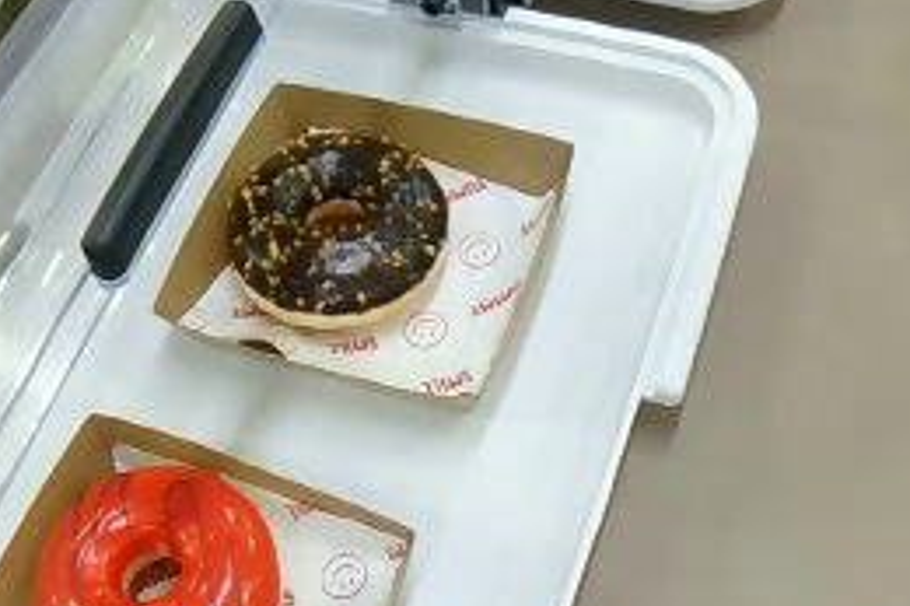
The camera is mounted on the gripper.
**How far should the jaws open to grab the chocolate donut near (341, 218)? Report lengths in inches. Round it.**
4 inches.

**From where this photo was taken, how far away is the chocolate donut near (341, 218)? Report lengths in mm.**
525 millimeters.

